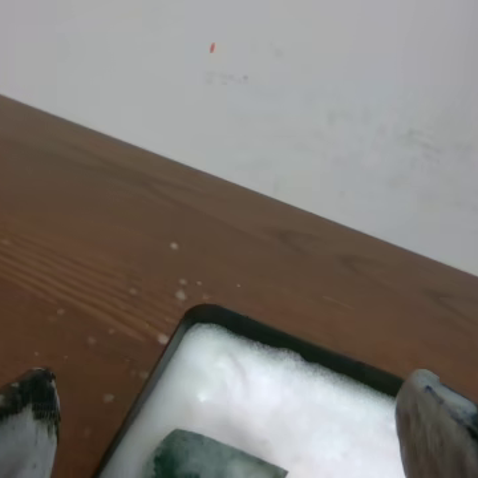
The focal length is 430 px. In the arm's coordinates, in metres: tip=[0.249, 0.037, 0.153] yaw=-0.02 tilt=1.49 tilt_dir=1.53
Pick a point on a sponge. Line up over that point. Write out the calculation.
Sponge: pixel (206, 457)
Going straight down, the gripper lands: below the image
Gap right in the image: about 0.028 m
Gap up in the image: about 0.070 m
Image right, in the arm's axes = (cos(yaw), sin(yaw)) = (cos(-0.02), sin(-0.02)) = (1.000, -0.020)
Image up, in the arm's axes = (-sin(yaw), cos(yaw)) = (0.020, 1.000)
Move = gap right * image right + gap up * image up = 0.028 * (1.000, -0.020) + 0.070 * (0.020, 1.000) = (0.029, 0.069) m
Goal = tip + move = (0.249, 0.037) + (0.029, 0.069) = (0.278, 0.106) m
Distance to move = sqrt(0.029^2 + 0.069^2) = 0.075 m
Already lined up (within 0.02 m)? 0.075 >= 0.02, so no
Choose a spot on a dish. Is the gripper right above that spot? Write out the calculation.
Dish: pixel (254, 385)
Going straight down, the gripper lands: below the image
Gap right in the image: about 0.058 m
Gap up in the image: about 0.129 m
Image right, in the arm's axes = (cos(yaw), sin(yaw)) = (cos(-0.02), sin(-0.02)) = (1.000, -0.020)
Image up, in the arm's axes = (-sin(yaw), cos(yaw)) = (0.020, 1.000)
Move = gap right * image right + gap up * image up = 0.058 * (1.000, -0.020) + 0.129 * (0.020, 1.000) = (0.061, 0.128) m
Goal = tip + move = (0.249, 0.037) + (0.061, 0.128) = (0.310, 0.165) m
Distance to move = sqrt(0.061^2 + 0.128^2) = 0.142 m
Lined up (within 0.02 m)? 0.142 >= 0.02, so no
